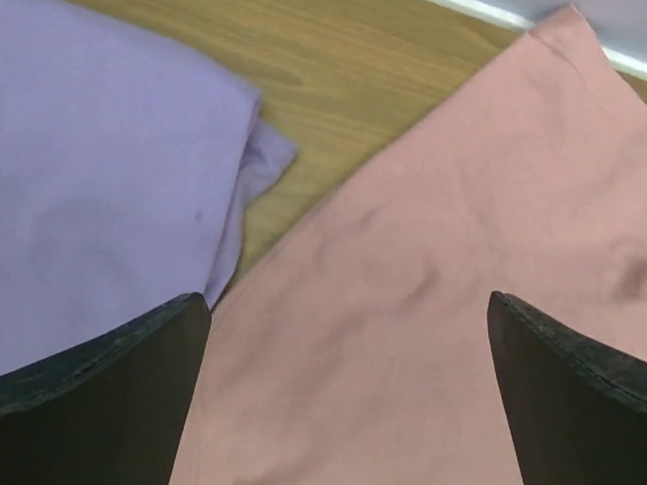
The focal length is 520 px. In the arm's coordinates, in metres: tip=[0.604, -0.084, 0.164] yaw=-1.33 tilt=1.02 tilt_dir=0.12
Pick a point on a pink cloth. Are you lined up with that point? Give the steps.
Pink cloth: pixel (347, 430)
Where the gripper would land, going straight down: (309, 305)
Offset right in the image ≈ 0.021 m
Offset up in the image ≈ -0.069 m
Image right, in the arm's axes = (cos(yaw), sin(yaw)) = (cos(-1.33), sin(-1.33)) = (0.238, -0.971)
Image up, in the arm's axes = (-sin(yaw), cos(yaw)) = (0.971, 0.238)
Move = offset right * image right + offset up * image up = 0.021 * (0.238, -0.971) + (-0.069) * (0.971, 0.238) = (-0.062, -0.037) m
Target = tip + move = (0.604, -0.084) + (-0.062, -0.037) = (0.542, -0.121) m
Length of the move = sqrt((-0.062)^2 + (-0.037)^2) = 0.072 m
Lined up (within 0.02 m)? 0.072 >= 0.02, so no
